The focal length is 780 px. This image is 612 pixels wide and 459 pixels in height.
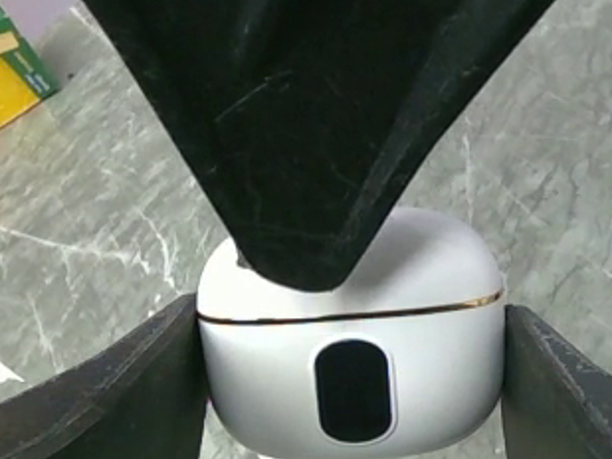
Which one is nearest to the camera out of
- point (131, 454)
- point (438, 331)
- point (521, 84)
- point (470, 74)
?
point (470, 74)

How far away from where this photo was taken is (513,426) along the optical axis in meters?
0.127

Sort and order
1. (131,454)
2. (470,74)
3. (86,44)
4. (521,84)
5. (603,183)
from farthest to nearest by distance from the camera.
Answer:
1. (86,44)
2. (521,84)
3. (603,183)
4. (131,454)
5. (470,74)

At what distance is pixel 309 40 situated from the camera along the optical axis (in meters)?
0.084

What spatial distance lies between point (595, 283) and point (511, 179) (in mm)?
85

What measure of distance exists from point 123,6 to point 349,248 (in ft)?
0.135

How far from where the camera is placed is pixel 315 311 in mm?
127

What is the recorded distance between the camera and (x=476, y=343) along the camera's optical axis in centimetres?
12.7

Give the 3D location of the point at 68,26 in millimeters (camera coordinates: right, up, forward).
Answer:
(-207, 179, 708)

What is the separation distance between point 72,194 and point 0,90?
131mm

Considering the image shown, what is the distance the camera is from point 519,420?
0.122 meters

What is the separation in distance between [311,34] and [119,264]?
1.377 feet

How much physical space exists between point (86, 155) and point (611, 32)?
370mm

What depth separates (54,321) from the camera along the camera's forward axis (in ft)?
1.552

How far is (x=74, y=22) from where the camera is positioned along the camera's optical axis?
710mm

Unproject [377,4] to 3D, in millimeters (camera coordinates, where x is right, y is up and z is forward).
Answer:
(8, 24, 81)

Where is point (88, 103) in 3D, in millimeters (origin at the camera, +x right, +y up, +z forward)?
(-165, 97, 615)

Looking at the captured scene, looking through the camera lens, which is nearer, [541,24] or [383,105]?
[383,105]

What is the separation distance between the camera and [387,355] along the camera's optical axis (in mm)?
125

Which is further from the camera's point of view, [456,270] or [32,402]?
[456,270]

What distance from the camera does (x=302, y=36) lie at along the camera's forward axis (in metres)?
0.084
